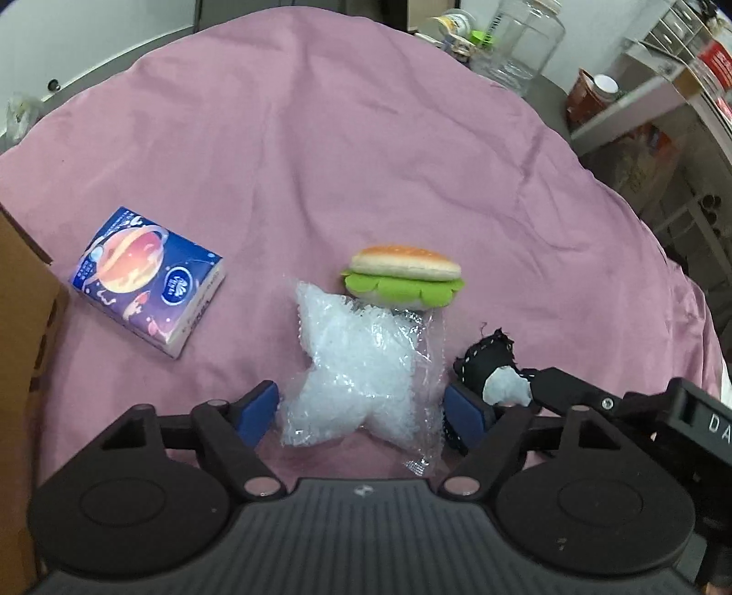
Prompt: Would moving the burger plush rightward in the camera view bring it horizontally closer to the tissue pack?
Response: no

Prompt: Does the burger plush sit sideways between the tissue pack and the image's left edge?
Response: no

